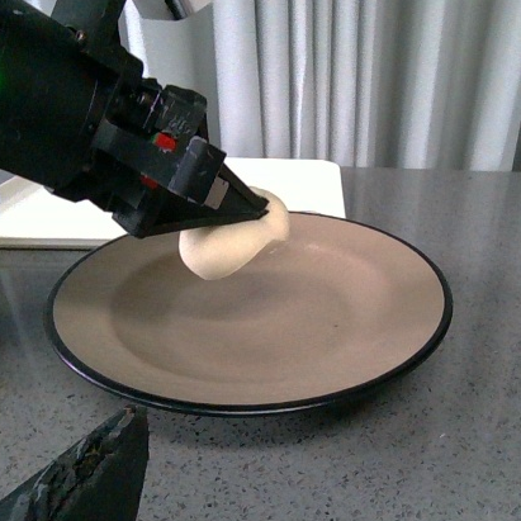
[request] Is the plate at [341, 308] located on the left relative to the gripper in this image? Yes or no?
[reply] no
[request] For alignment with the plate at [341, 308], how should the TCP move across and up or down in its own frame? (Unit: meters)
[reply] 0.017 meters right / 0.089 meters down
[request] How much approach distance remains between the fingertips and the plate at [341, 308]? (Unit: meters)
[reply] 0.197 meters
